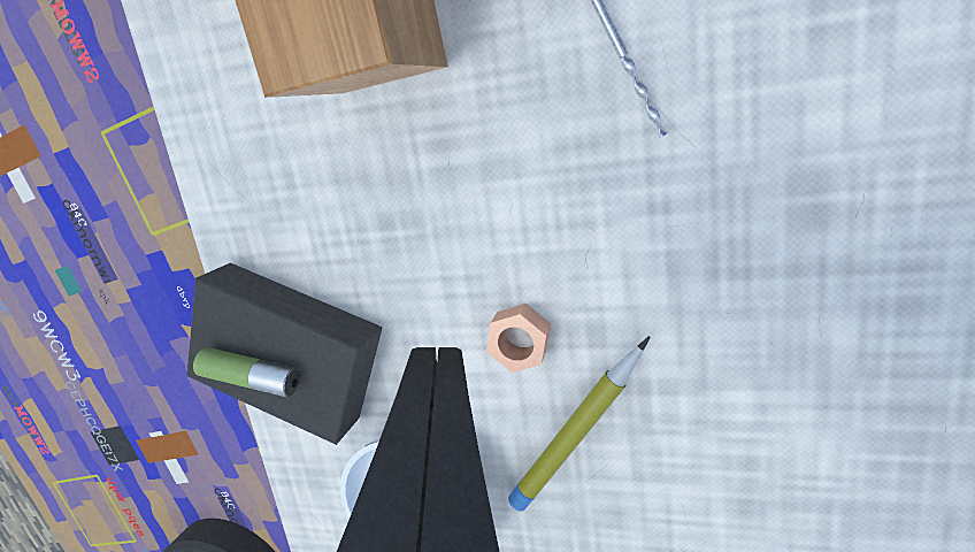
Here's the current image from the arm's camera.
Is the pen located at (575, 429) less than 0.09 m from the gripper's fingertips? No
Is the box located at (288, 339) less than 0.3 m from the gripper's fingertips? Yes
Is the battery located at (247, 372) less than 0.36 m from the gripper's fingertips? Yes
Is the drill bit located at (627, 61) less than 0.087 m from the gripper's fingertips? No
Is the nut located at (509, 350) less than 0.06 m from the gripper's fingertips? No
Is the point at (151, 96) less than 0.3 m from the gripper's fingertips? Yes
